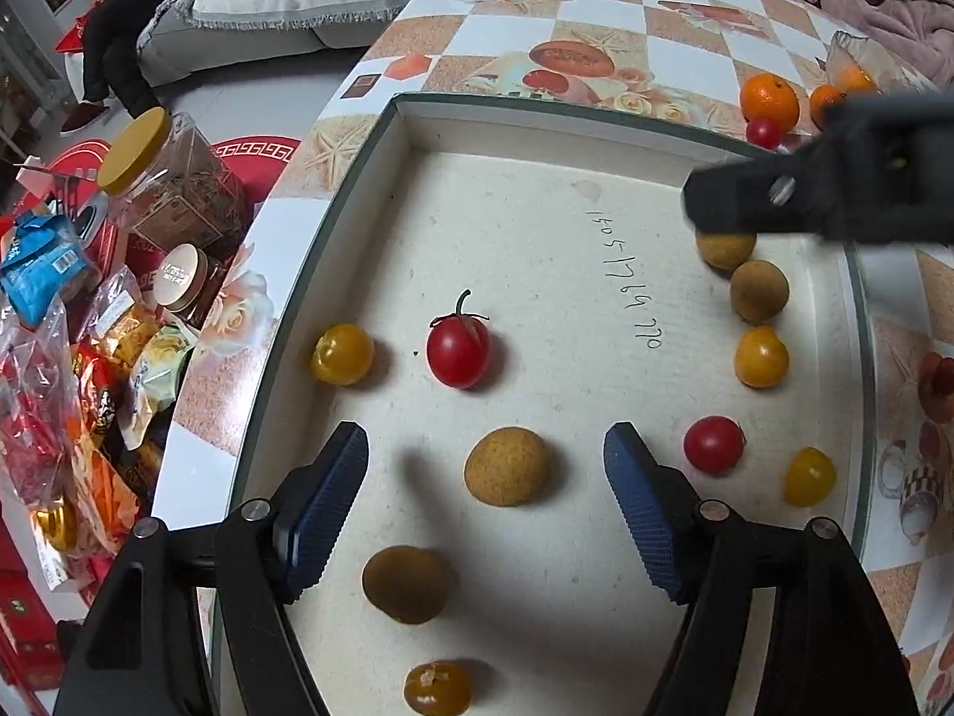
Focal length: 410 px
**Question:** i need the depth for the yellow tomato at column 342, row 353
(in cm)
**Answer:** 13.3

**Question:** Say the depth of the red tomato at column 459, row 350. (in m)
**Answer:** 0.129

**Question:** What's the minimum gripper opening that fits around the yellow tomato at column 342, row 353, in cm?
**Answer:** 2.2

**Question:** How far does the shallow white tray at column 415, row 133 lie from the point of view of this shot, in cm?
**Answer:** 18.0

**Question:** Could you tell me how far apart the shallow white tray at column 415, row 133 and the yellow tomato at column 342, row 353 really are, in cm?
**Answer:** 11.2

